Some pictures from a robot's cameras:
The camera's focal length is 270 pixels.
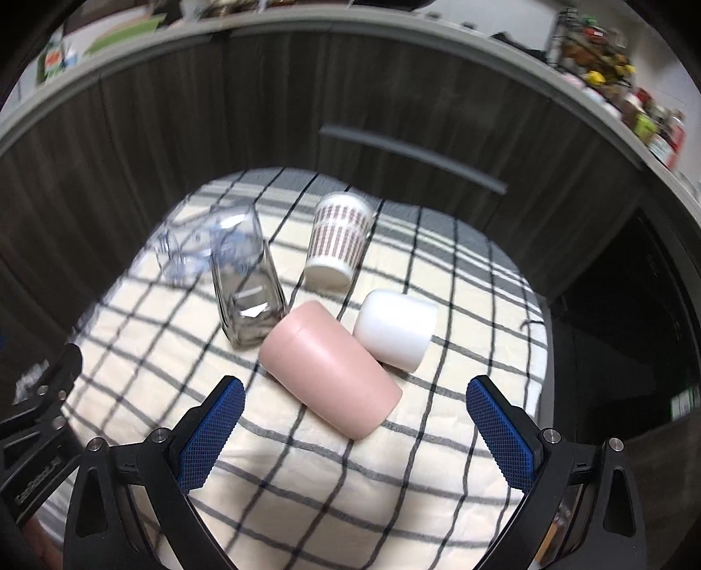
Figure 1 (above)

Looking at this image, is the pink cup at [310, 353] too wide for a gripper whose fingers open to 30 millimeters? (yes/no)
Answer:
Yes.
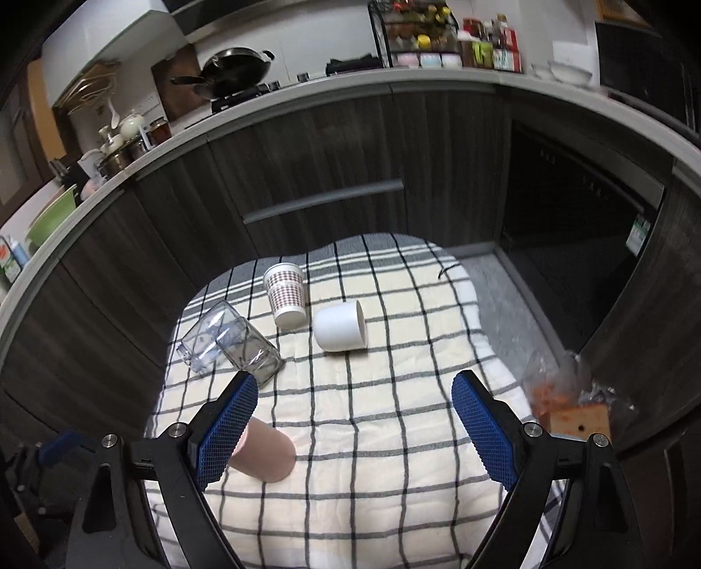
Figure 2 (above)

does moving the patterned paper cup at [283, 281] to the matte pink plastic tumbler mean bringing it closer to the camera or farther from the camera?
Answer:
closer
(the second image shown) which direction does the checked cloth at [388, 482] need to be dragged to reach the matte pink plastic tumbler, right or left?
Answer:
left
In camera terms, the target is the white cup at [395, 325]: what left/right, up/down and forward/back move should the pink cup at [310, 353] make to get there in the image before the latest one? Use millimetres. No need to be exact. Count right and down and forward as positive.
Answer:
66, -17, 31
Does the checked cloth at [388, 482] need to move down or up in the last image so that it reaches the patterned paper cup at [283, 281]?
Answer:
up
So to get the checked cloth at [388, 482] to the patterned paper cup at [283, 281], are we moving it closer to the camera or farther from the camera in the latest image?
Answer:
farther
